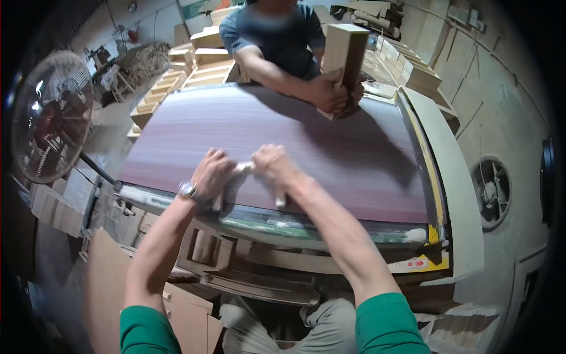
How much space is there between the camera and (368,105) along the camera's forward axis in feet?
1.78

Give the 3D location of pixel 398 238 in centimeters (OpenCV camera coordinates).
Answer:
(27.9, 13.2, 33.9)

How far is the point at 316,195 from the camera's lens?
1.040 feet

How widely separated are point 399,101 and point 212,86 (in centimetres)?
73.6

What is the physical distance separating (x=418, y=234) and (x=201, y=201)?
20.17 inches

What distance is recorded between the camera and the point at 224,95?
0.58 meters

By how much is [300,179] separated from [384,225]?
0.23 meters

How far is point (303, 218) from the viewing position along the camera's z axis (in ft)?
1.24

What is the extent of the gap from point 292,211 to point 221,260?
0.47 meters

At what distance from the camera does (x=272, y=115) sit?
1.645ft

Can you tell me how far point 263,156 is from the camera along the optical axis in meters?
0.37

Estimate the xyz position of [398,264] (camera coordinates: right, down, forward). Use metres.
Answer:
(0.310, 0.215, 0.354)

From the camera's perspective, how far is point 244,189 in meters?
0.41

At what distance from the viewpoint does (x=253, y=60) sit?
494 millimetres

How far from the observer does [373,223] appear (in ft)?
1.17

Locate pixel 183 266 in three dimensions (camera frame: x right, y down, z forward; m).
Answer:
(-0.423, 0.383, 0.662)

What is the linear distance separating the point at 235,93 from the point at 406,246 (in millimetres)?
708

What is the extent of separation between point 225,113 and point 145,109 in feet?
3.38
